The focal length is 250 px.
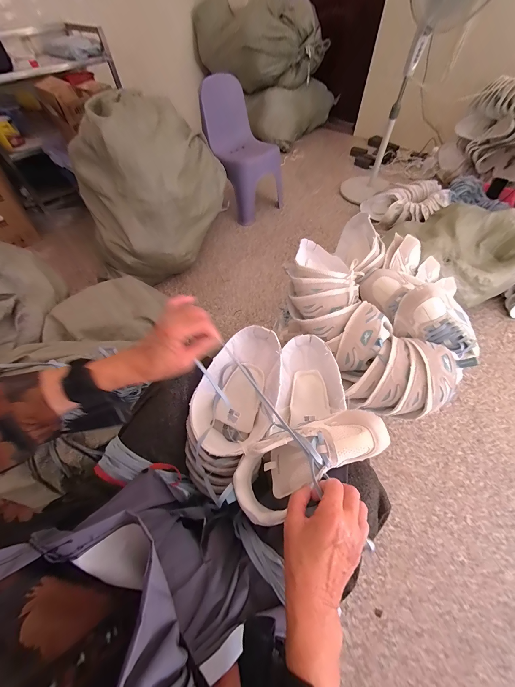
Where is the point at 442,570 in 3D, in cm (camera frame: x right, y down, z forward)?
(48.7, 59.6, 66.1)

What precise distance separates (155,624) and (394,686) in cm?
73.0

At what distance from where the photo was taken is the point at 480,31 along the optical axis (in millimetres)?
1324

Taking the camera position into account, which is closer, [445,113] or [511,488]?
[511,488]

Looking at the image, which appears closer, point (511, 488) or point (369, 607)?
point (369, 607)

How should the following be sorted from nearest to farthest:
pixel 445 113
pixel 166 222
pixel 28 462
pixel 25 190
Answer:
1. pixel 28 462
2. pixel 166 222
3. pixel 25 190
4. pixel 445 113

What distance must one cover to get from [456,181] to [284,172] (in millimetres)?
972

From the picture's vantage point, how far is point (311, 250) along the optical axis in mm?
705

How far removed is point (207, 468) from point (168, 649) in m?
0.23

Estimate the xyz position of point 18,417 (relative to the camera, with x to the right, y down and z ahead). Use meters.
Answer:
(-0.279, 0.087, 0.294)

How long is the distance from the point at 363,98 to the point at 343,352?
7.441 feet

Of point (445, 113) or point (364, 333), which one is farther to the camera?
point (445, 113)

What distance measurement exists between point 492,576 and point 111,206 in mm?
1732

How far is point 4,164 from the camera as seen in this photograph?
134.5 centimetres

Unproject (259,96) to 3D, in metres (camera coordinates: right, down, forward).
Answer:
(0.011, -1.470, 1.498)

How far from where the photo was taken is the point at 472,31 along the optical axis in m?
1.34

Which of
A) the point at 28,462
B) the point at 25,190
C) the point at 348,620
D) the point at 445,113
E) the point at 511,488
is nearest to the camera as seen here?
the point at 28,462

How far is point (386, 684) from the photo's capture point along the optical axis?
561 millimetres

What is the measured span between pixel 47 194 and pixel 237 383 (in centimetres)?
175.7

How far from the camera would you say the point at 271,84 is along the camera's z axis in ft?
4.93

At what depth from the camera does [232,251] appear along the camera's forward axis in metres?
1.34

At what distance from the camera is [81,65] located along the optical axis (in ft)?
3.48

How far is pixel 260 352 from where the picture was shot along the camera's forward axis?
0.47 m
